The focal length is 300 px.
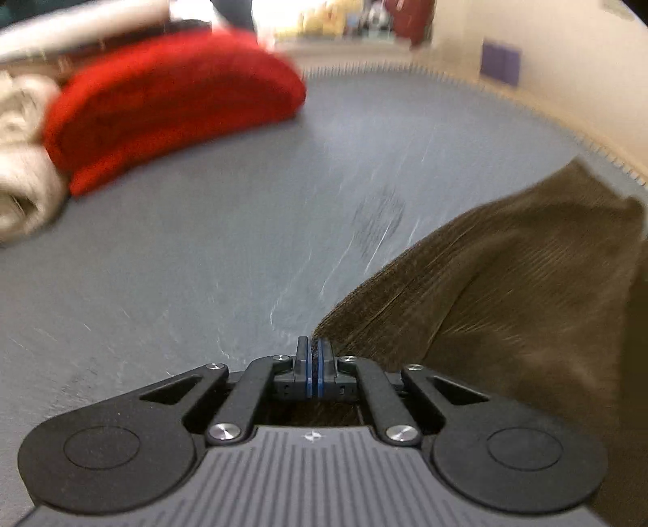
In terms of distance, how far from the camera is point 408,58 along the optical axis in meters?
1.12

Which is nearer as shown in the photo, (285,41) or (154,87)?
(154,87)

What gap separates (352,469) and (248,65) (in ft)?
1.90

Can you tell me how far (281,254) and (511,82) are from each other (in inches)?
59.23

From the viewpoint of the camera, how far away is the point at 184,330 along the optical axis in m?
0.25

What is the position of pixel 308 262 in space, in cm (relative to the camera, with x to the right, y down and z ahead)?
(-1.1, -0.3, 30.4)

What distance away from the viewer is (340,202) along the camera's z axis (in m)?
0.38

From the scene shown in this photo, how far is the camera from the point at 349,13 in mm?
1025

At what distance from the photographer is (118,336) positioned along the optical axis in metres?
0.24

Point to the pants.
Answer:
(506, 304)

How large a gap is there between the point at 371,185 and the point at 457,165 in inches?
6.91

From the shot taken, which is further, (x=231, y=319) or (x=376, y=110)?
(x=376, y=110)

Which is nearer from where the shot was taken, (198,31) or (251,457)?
(251,457)

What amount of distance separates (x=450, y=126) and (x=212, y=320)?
24.33 inches

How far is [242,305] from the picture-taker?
26.8 cm

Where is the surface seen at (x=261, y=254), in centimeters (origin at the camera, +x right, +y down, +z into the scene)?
(-6.1, -1.1, 31.4)

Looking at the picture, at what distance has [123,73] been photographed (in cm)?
33.0

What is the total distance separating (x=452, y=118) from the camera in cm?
60.6
